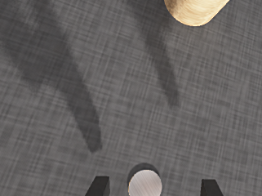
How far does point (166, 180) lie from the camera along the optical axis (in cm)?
13.2

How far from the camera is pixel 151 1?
14.9 cm

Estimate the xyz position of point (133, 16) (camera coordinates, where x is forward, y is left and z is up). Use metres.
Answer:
(0.146, -0.003, 0.059)

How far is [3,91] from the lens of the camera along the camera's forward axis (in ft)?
0.427

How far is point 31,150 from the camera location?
0.127 meters

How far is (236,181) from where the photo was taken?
0.448 ft

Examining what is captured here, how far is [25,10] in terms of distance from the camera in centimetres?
13.8

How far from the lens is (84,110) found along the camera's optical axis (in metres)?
0.133

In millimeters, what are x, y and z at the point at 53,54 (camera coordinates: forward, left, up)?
(136, 49, 28)

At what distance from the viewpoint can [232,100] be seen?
145mm
